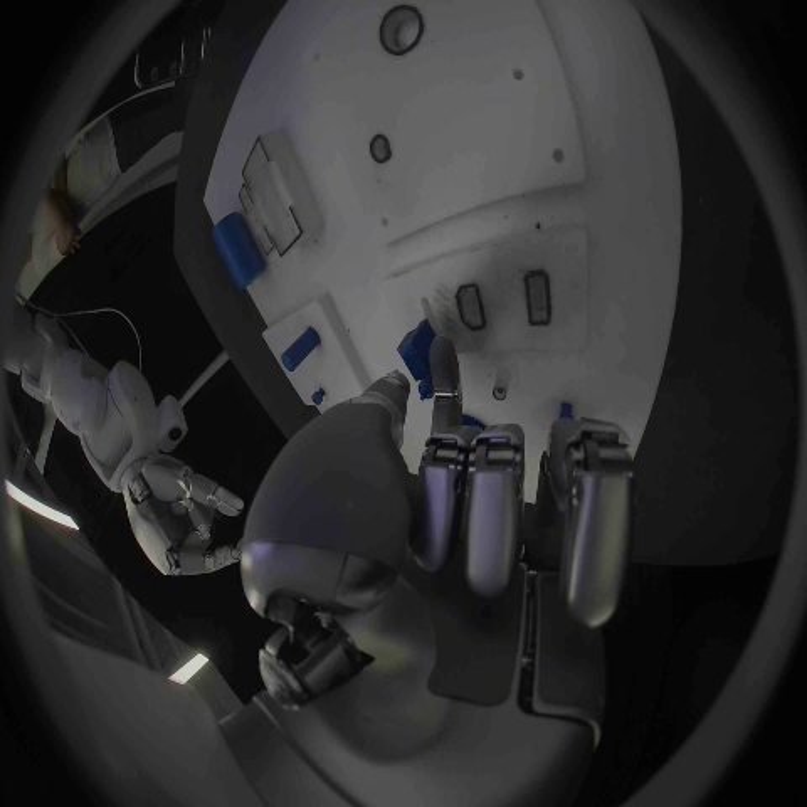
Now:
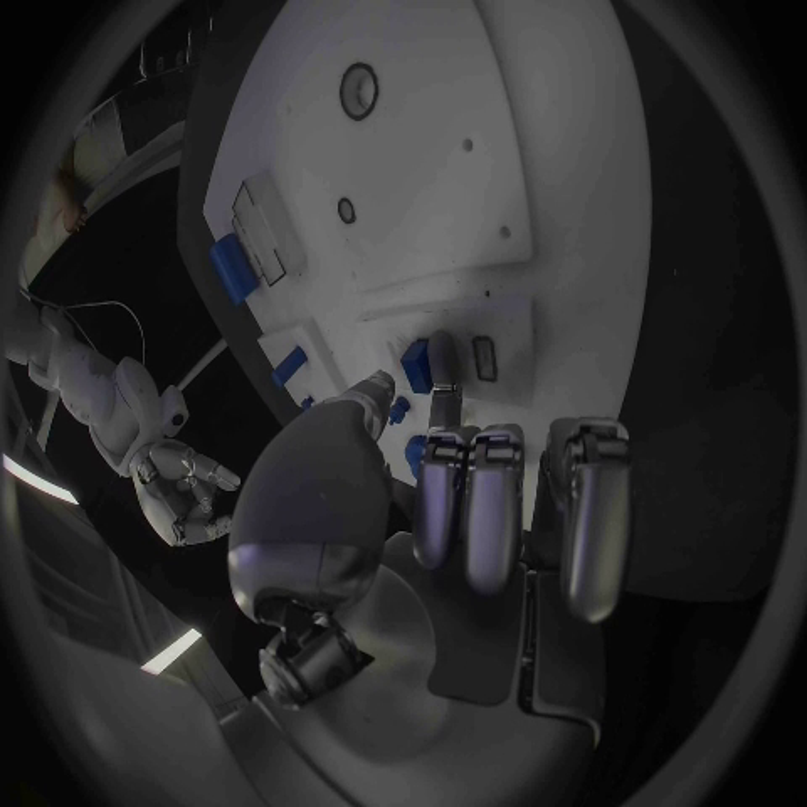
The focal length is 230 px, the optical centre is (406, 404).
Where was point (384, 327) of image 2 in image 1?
[419, 279]
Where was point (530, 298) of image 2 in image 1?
[583, 226]
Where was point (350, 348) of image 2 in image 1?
[372, 321]
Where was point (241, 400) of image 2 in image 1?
[242, 417]
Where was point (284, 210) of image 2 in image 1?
[301, 170]
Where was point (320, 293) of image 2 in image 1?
[338, 259]
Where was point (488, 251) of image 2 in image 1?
[542, 175]
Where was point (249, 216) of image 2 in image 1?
[261, 178]
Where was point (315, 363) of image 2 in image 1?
[329, 345]
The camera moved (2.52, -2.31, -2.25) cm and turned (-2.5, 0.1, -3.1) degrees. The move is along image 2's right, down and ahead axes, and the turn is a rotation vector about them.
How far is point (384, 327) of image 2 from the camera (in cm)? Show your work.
Same point in image 1: (419, 279)
Lens distortion: too large to triangulate
Depth by eye ≈ 14.7 cm
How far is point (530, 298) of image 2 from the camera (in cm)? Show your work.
Same point in image 1: (583, 226)
Lens distortion: too large to triangulate
Depth by eye ≈ 9.2 cm
